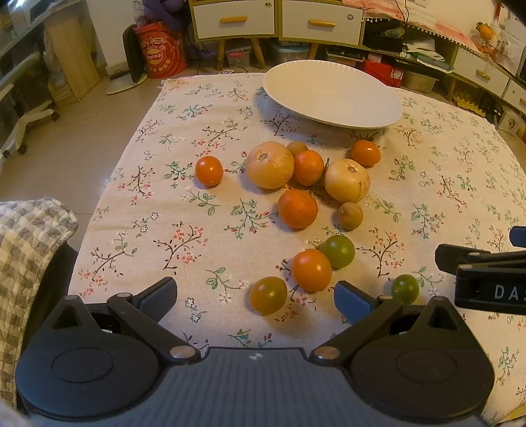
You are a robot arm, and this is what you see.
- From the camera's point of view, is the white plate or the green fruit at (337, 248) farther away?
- It would be the white plate.
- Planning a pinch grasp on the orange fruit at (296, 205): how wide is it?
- roughly 38 mm
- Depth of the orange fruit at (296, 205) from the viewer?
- It's roughly 219 mm from the lens.
